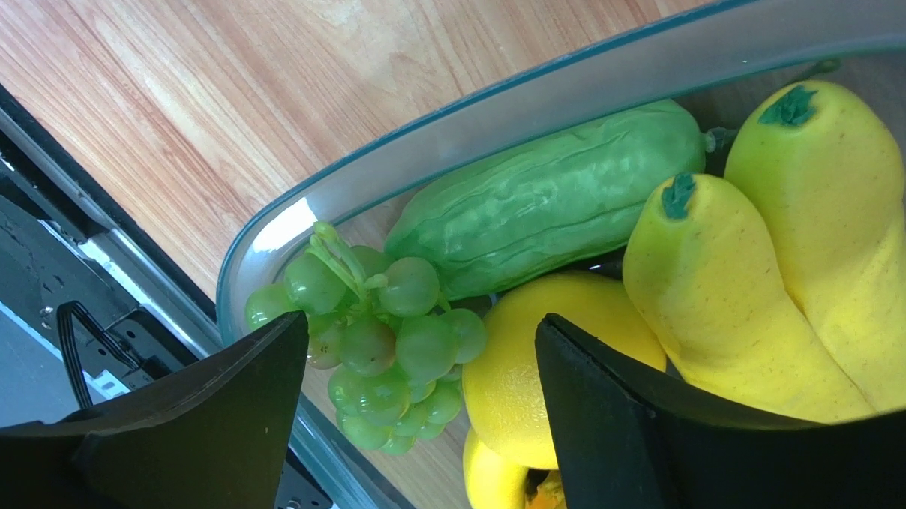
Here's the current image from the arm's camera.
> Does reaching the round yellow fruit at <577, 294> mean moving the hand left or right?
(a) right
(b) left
(a) right
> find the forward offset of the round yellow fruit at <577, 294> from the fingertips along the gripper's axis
0.012 m
